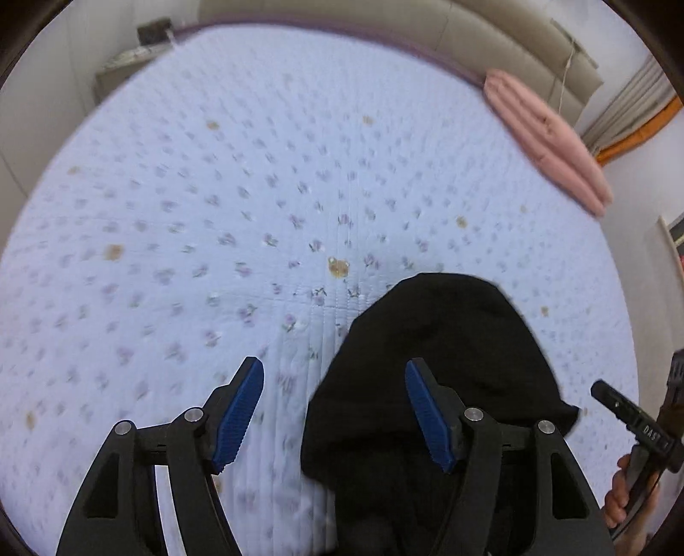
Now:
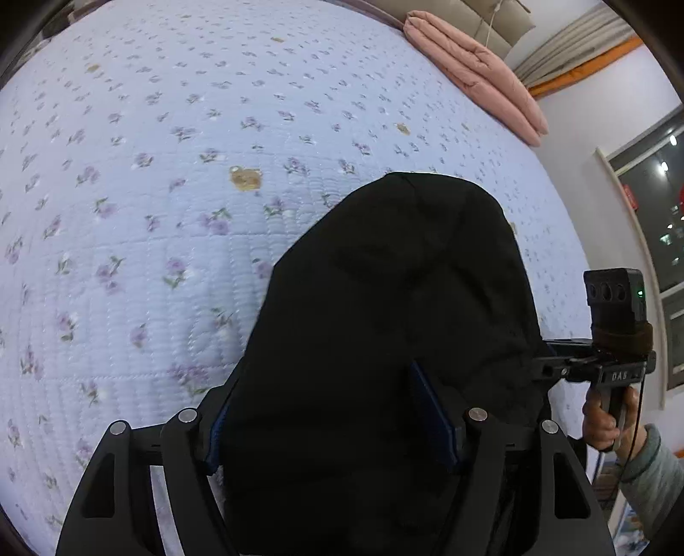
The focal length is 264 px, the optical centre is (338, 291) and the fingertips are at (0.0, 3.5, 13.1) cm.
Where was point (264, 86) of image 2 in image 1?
[356, 180]
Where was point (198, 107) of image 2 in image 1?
[307, 198]
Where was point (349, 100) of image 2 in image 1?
[421, 194]
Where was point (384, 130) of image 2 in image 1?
[444, 225]
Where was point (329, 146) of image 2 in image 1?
[397, 244]
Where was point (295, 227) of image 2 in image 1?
[365, 306]
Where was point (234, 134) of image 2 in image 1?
[333, 229]
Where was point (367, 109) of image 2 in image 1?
[434, 204]
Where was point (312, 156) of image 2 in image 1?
[384, 252]
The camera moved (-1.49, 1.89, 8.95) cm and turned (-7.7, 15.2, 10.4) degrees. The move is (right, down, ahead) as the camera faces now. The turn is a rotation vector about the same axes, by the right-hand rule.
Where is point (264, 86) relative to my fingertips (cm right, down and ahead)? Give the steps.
Same point in image 1: (356, 180)
Lens distortion: too large to triangulate
Estimated depth ≈ 17.3 cm
Right of the camera ≈ -6.4 cm
Down from the camera ≈ -17.9 cm
Offset = (right, down, depth) - fingertips = (-6.4, -17.9, 17.3) - (0.0, 3.5, 13.1) = (-6.4, -21.4, 4.2) cm
Between the fingers? no
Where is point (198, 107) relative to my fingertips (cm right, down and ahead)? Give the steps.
Same point in image 1: (307, 198)
Lens distortion: too large to triangulate
Estimated depth ≈ 13.7 cm
Right of the camera ≈ -10.2 cm
Down from the camera ≈ -13.3 cm
Offset = (right, down, depth) - fingertips = (-10.2, -13.3, 13.7) - (0.0, 3.5, 13.1) = (-10.2, -16.8, 0.6) cm
Between the fingers? no
